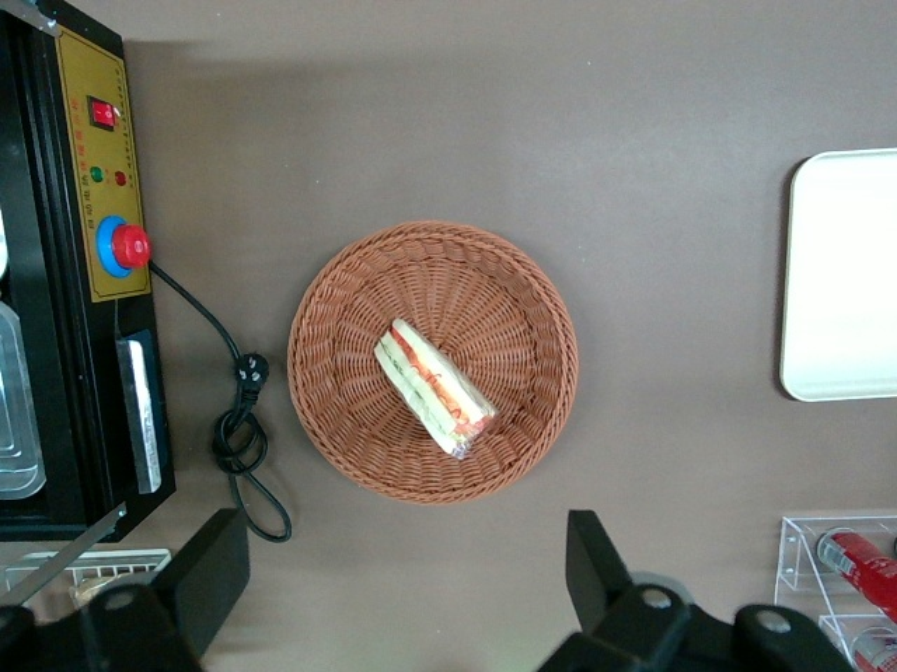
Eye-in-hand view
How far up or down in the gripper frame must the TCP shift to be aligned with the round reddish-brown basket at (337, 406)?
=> 87 mm down
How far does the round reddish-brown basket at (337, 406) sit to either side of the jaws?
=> 110 mm left
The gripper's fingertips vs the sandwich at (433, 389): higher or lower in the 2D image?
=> lower
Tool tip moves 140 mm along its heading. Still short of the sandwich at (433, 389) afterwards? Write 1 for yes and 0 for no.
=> 1
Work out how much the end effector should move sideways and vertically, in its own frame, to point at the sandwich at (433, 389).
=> 3 mm left, 49 mm down
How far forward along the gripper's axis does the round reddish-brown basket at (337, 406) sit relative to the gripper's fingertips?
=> approx. 419 mm
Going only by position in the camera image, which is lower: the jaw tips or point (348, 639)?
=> point (348, 639)
